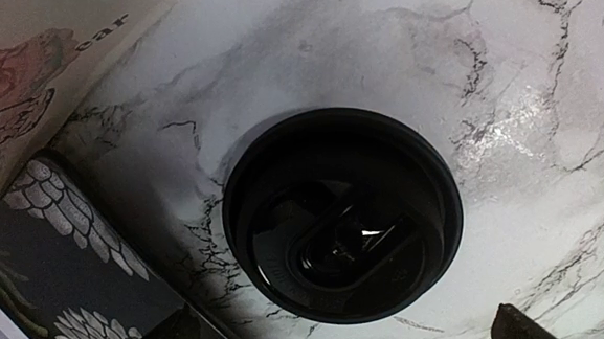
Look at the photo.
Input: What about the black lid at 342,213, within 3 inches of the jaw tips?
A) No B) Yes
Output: B)
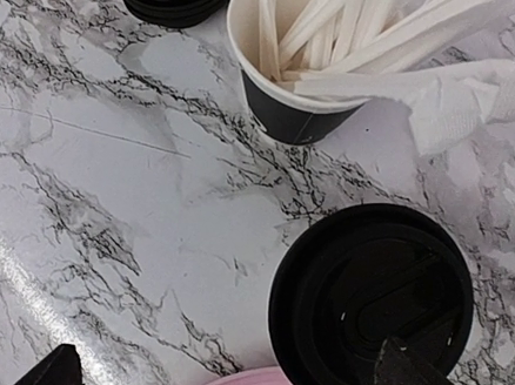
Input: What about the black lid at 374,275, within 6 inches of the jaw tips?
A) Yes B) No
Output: A)
